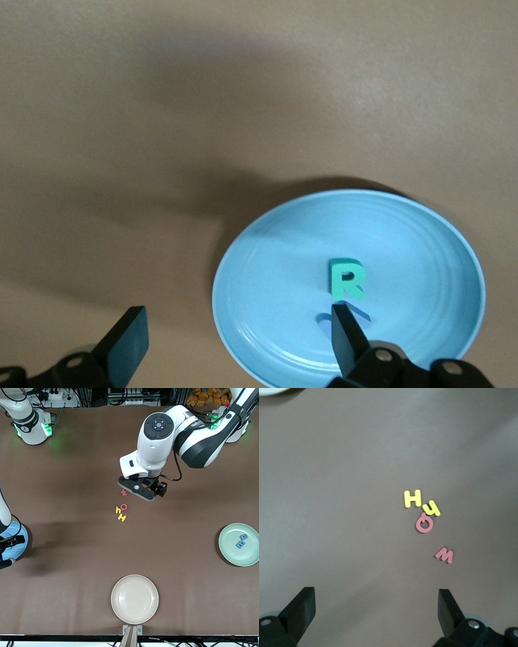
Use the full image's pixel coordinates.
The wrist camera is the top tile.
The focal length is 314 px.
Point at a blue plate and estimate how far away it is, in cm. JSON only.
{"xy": [276, 300], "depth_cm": 25.6}
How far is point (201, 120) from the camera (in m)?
0.216
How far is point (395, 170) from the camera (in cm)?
21.7
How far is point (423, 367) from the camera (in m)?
0.249
